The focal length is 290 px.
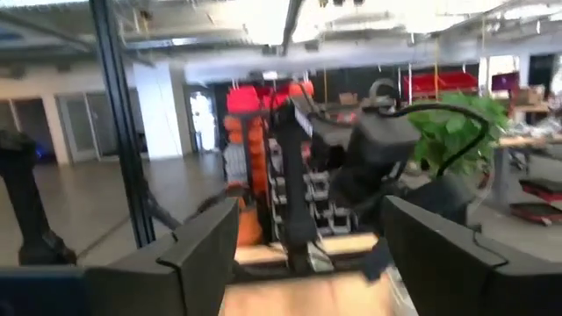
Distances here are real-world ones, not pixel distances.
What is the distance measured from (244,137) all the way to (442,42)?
4.068 metres

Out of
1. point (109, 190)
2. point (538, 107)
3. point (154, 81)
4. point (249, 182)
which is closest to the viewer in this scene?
point (249, 182)

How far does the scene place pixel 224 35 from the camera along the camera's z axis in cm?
463.6

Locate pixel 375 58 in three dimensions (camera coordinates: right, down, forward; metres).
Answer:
(1.614, -1.752, 4.893)

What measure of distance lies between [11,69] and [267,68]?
14.275 feet

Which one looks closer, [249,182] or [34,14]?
[249,182]

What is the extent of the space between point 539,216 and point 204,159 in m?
4.784

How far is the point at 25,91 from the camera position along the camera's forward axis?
485.5cm

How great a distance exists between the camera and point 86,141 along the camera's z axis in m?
5.132

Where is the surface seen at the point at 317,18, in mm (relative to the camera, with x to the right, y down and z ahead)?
(576, -2294, 4606)

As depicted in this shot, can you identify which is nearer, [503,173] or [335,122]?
[335,122]

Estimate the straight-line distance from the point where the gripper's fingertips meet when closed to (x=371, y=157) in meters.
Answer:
0.205

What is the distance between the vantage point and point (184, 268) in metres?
0.061

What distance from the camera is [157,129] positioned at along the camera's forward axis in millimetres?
5310

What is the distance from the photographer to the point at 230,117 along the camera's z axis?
2.657 m

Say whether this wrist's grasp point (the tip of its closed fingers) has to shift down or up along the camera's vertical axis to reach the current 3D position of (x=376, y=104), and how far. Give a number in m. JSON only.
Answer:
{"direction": "up", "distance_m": 0.082}

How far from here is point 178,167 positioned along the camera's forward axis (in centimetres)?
524.7

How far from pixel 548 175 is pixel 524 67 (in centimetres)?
205.5

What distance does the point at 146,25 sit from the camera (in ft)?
14.563

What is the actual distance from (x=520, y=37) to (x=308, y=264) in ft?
18.897

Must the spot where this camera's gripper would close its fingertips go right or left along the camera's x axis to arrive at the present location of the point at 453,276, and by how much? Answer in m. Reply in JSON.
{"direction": "right", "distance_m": 0.031}

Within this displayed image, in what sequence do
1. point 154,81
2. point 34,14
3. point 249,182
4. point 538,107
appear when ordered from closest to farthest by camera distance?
point 249,182 < point 538,107 < point 34,14 < point 154,81

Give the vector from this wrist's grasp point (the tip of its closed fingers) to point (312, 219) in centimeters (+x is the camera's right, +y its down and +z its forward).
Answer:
(6.2, 12.4, 57.3)

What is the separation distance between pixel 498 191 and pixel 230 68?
14.126 feet

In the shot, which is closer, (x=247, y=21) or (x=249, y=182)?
(x=249, y=182)

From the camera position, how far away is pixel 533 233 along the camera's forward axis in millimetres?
2350

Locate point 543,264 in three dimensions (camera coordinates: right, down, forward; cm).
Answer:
(5.5, 2.2, 5.9)
